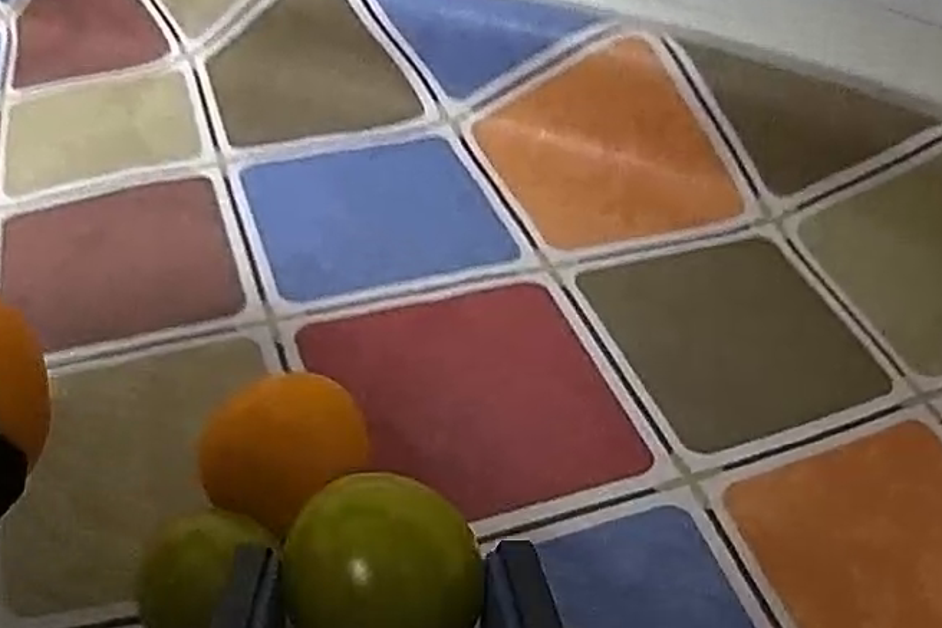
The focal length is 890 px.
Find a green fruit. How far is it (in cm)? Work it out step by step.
Location: (381, 569)
Edge pixels: (282, 573), (481, 573)
Size in the image = 481 - 282 = 199 px
Real size: about 2.6 cm
Distance from the camera = focal length * real size / size in the image = 890 * 2.6 / 199 = 11.6 cm
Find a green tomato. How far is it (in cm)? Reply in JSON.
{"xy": [190, 562], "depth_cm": 14.8}
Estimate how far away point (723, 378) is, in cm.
21.1
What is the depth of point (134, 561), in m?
0.176
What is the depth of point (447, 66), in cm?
28.5
